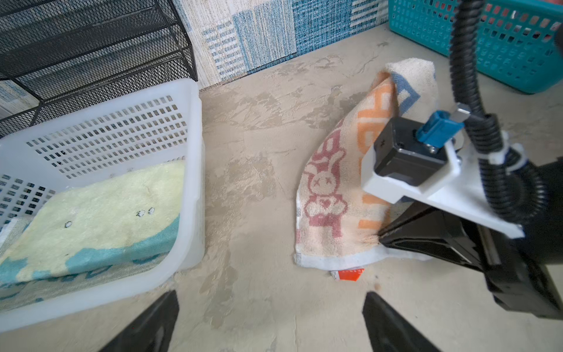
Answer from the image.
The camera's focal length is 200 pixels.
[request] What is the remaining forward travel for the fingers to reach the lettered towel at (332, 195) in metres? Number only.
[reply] 0.136
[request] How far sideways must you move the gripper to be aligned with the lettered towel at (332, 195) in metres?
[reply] right 0.076
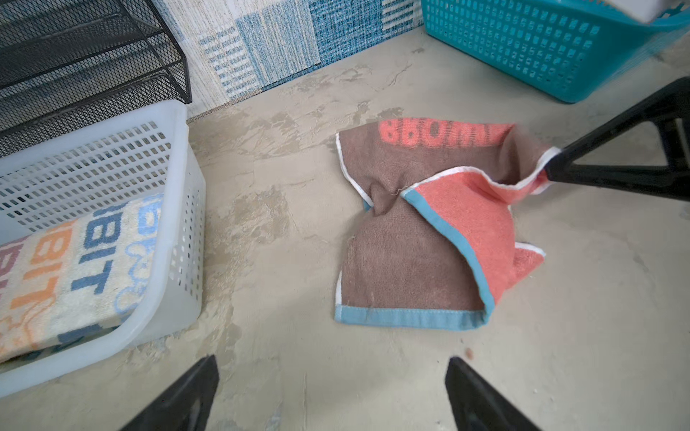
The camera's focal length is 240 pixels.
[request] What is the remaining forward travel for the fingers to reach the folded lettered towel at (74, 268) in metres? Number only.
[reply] 0.144
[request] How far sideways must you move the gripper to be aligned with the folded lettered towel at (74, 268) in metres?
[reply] left 0.270
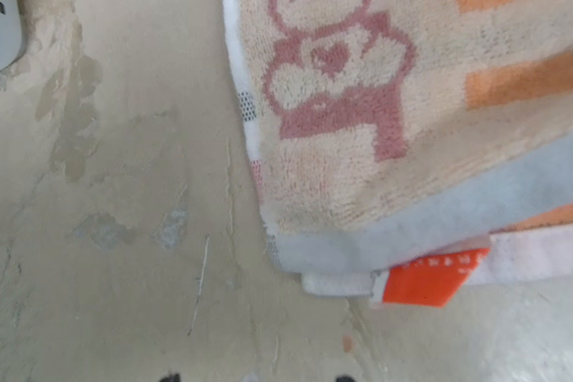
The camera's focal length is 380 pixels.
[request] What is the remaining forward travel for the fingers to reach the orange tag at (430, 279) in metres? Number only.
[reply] 0.018
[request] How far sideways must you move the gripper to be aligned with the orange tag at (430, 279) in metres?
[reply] right 0.050
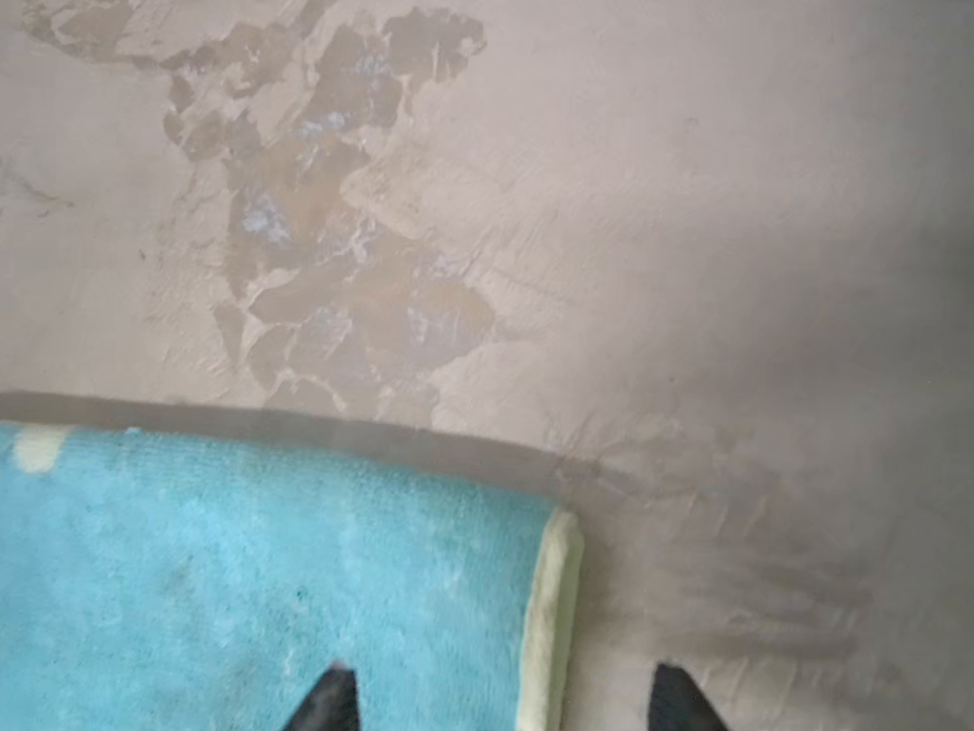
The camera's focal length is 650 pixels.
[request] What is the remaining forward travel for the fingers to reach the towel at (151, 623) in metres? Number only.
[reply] 0.073
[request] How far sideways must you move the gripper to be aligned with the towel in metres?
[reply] left 0.101
